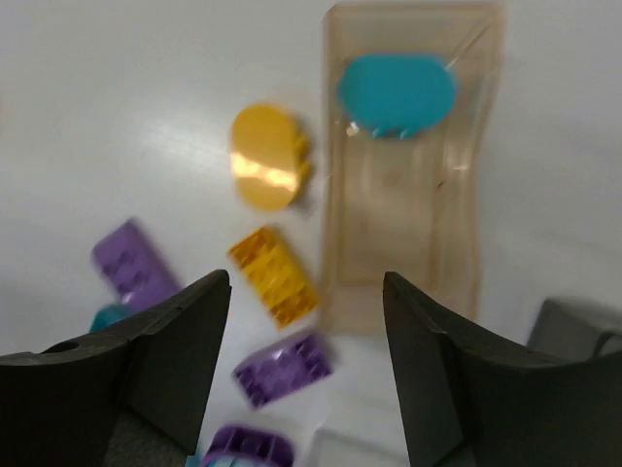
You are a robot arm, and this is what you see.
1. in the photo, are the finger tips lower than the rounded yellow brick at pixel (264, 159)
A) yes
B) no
A)
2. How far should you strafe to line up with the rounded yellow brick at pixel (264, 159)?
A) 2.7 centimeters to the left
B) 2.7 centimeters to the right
A)
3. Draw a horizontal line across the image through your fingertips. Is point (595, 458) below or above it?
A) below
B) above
A)
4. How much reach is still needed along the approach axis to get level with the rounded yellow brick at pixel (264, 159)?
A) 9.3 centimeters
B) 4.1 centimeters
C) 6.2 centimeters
A)
